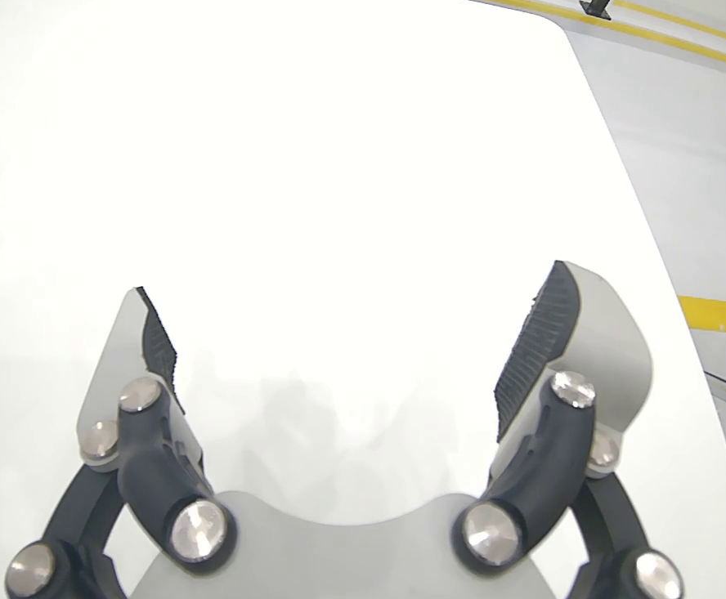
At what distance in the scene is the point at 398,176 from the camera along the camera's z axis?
0.908 feet

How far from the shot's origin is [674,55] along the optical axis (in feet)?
5.99

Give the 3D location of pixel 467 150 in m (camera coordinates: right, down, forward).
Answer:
(0.081, -0.115, 0.302)

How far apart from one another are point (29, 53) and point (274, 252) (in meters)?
0.27

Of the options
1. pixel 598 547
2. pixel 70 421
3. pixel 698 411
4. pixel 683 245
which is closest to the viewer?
pixel 598 547

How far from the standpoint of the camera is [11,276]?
0.647 feet

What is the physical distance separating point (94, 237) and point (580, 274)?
0.784 ft

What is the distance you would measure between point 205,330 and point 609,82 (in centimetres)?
205.2

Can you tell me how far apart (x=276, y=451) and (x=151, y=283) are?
108 millimetres

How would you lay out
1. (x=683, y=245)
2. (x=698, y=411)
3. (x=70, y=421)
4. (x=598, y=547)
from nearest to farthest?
(x=598, y=547), (x=70, y=421), (x=698, y=411), (x=683, y=245)

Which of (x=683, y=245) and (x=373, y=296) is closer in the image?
(x=373, y=296)

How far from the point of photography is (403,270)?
240 millimetres

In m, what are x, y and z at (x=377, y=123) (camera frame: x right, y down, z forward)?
(0.009, -0.136, 0.298)

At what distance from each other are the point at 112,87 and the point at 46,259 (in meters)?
0.15

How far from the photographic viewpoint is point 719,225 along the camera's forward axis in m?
1.34

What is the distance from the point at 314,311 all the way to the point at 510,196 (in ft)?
0.57

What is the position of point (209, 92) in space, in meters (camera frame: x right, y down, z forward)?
(-0.120, -0.156, 0.282)

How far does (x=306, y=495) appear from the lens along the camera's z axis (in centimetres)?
17.7

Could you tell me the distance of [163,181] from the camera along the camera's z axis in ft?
0.79

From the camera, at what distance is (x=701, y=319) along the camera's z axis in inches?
47.08

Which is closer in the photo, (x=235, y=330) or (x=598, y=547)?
(x=598, y=547)

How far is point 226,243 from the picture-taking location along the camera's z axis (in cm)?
22.8

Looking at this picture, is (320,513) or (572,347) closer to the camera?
(572,347)
